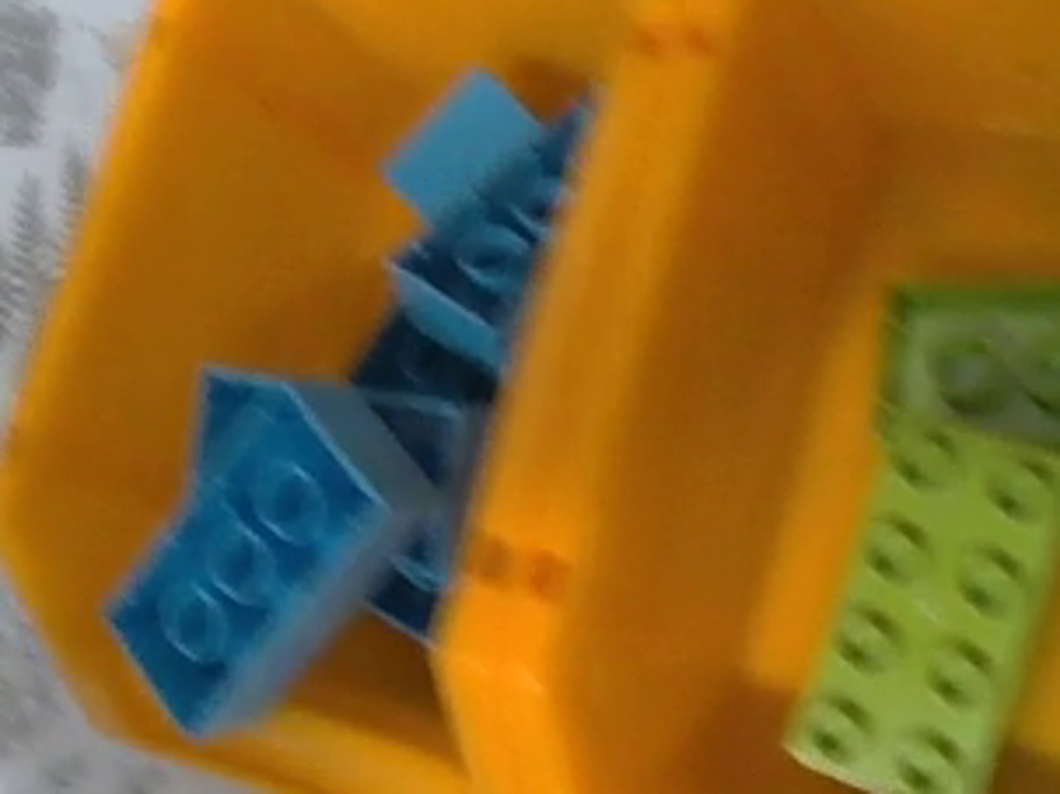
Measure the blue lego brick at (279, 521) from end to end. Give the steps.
True size ≈ 6.7 cm
Edge pixels: (150, 687), (370, 406)
Size in pixels = √((370 - 150)² + (687 - 406)²) = 357 px
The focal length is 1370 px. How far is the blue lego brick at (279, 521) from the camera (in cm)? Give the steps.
Depth = focal length × true size / size in pixels = 1370 × 6.7 / 357 = 25.7 cm
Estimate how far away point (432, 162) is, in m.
0.290
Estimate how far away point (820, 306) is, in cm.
26.6
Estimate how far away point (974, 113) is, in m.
0.265
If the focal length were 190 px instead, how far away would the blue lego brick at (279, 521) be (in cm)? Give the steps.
Depth = focal length × true size / size in pixels = 190 × 6.7 / 357 = 3.6 cm
